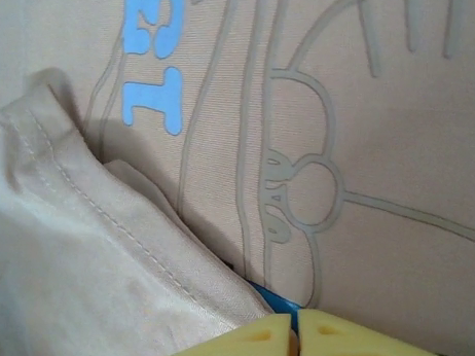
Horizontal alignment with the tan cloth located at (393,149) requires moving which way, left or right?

Right, as far as I can tell.

